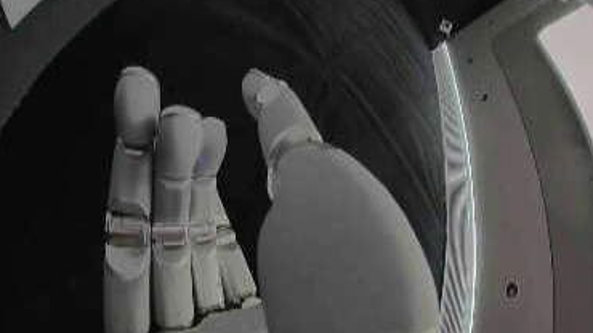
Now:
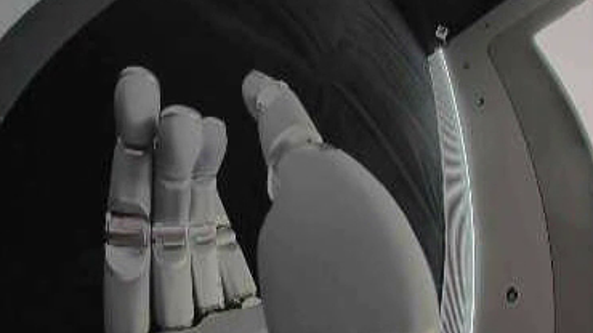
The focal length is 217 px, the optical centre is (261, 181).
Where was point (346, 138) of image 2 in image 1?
[349, 131]
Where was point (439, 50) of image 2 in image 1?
[443, 44]
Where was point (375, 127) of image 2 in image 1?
[379, 120]
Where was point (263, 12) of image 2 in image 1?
[269, 3]
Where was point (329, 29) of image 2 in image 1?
[334, 22]
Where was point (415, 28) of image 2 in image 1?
[420, 21]
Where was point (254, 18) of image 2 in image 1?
[260, 10]
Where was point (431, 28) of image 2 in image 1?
[436, 22]
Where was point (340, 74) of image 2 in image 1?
[345, 67]
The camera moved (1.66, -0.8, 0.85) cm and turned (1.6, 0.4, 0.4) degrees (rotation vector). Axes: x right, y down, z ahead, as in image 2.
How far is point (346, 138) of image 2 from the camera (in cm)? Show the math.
Same point in image 1: (349, 131)
Lens distortion: too large to triangulate
Depth: about 104.2 cm
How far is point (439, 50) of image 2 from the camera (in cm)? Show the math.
Same point in image 1: (443, 44)
Lens distortion: too large to triangulate
Depth: about 226.3 cm
